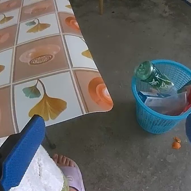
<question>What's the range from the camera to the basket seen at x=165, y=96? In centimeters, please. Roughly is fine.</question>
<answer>62 cm</answer>
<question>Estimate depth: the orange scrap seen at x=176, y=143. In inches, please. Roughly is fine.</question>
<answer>25 in</answer>
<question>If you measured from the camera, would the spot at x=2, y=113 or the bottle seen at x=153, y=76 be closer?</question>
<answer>the spot at x=2, y=113</answer>
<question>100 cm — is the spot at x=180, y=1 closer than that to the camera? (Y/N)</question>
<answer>N</answer>
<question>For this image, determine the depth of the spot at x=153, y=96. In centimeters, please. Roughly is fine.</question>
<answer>59 cm</answer>
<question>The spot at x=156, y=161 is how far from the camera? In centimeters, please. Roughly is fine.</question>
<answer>61 cm</answer>
